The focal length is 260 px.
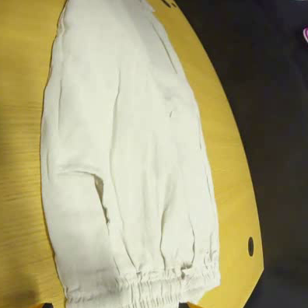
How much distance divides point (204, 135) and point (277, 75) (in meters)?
0.379

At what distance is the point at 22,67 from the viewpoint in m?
0.189

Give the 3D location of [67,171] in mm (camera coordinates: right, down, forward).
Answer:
(-68, 15, 188)

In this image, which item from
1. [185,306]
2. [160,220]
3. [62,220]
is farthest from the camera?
[160,220]

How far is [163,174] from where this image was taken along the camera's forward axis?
0.924 feet

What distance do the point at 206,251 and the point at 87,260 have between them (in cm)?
20.6

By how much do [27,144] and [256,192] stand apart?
2.258 ft

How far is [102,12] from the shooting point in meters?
0.299

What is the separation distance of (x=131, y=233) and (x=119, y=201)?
3.4 centimetres

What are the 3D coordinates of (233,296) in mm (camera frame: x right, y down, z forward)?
(179, 319, 417)

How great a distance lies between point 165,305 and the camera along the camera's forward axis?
218 mm

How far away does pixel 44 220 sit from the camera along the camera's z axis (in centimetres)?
16.5

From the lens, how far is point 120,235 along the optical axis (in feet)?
0.677

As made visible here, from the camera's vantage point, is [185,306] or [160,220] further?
[160,220]

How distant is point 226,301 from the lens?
38.3cm

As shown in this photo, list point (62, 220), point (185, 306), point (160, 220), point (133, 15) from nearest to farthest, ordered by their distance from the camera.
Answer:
point (185, 306), point (62, 220), point (160, 220), point (133, 15)

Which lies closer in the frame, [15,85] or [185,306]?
[185,306]

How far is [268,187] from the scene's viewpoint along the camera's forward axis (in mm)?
685

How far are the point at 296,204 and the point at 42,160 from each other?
27.17 inches

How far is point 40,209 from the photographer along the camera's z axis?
0.166 meters

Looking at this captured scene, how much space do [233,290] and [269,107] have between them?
55.1 cm

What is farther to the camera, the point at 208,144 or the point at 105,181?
the point at 208,144

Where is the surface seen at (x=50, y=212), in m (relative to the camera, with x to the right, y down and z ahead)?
(-0.077, 0.048, 0.168)
